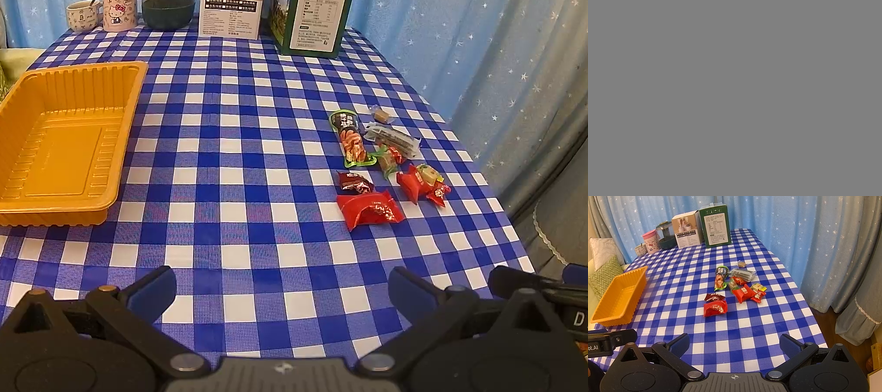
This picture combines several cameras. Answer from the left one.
Edge to edge, how wide is the red packet at <370, 211>?
a: 10.3 centimetres b: 6.1 centimetres c: 3.6 centimetres d: 17.2 centimetres

c

Would you say the grey bar at <392, 136> or the dark red candy at <352, 183> is farther from the camera?
a: the grey bar b: the dark red candy

a

